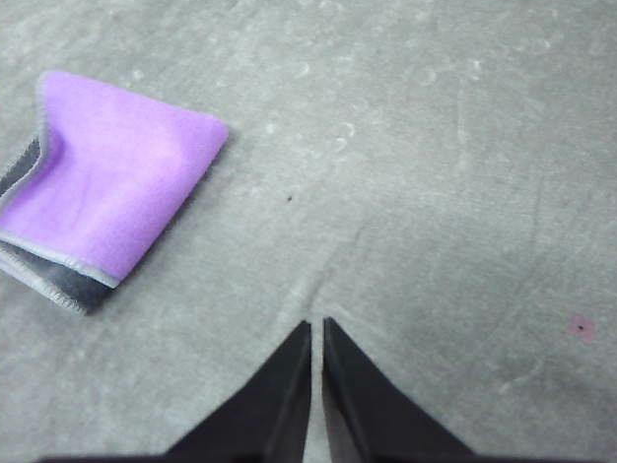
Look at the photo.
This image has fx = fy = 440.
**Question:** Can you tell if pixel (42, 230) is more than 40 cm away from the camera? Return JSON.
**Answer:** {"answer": false}

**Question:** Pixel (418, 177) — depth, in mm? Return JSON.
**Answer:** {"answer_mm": 248}

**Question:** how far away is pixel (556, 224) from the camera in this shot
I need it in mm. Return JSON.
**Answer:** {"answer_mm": 220}

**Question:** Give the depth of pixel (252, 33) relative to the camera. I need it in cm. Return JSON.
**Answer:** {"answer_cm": 33}

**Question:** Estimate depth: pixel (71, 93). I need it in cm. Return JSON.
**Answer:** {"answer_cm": 29}

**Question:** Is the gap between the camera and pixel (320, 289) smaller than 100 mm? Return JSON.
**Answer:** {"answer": false}

